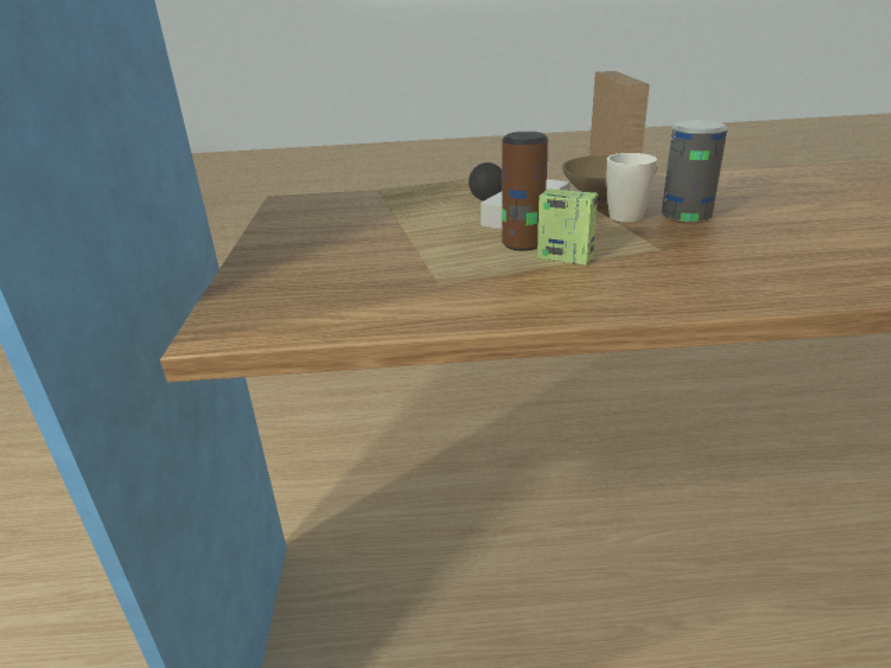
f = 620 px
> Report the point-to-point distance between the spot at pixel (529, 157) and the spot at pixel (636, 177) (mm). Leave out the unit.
177
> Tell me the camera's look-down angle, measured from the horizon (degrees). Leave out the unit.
29
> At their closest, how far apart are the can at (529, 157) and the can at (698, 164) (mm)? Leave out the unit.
187
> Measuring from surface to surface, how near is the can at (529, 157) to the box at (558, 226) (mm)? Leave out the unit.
7
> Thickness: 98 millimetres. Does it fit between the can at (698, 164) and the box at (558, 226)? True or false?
true
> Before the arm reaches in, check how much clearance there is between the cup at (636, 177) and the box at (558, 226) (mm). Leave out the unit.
123
